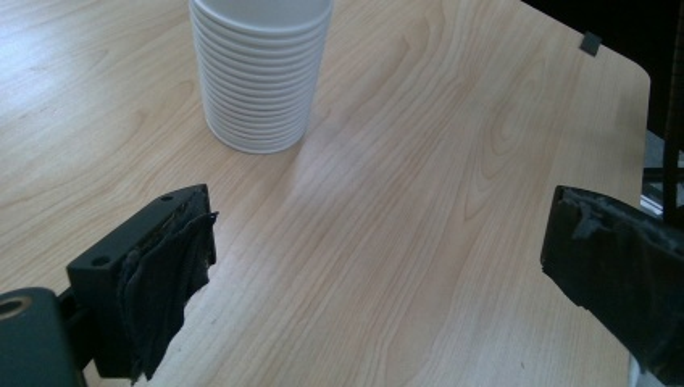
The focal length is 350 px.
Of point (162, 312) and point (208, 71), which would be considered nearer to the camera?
point (162, 312)

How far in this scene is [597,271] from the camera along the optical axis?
0.07 metres

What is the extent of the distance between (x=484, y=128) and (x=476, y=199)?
7.7 centimetres

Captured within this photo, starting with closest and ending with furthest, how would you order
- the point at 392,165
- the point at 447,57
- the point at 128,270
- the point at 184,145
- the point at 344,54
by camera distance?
the point at 128,270 < the point at 184,145 < the point at 392,165 < the point at 344,54 < the point at 447,57

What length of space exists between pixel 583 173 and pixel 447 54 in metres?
0.17

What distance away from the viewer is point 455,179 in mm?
263

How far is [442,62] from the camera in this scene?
33.7 cm

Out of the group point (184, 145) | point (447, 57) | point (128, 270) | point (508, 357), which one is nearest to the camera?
point (128, 270)

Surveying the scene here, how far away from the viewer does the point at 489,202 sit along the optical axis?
26.0 centimetres

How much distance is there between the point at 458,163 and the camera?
0.27 metres

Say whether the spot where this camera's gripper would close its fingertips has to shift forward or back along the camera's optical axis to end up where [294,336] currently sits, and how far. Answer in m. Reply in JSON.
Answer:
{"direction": "forward", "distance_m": 0.070}

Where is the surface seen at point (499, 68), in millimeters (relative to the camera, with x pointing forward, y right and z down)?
(352, 159, -127)

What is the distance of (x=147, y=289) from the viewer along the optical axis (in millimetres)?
66

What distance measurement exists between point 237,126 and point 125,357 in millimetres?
170

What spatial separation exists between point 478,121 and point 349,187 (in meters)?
0.14

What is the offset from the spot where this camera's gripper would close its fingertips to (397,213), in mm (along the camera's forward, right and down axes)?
(123, 28, 6)

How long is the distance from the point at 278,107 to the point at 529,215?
19.9 centimetres

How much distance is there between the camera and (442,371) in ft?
0.63

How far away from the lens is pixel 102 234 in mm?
189

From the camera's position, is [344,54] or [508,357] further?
[344,54]

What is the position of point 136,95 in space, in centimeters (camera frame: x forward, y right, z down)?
(24.0, -14.2, -6.8)

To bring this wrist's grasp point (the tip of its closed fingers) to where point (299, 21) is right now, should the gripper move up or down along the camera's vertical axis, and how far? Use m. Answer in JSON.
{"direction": "up", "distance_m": 0.088}

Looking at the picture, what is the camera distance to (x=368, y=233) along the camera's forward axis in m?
0.23

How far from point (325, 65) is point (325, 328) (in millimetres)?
212

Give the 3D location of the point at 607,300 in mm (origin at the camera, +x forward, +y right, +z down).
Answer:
(73, 56, 22)

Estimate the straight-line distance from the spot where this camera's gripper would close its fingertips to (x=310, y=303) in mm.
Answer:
101

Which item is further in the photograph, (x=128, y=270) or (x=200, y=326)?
(x=200, y=326)
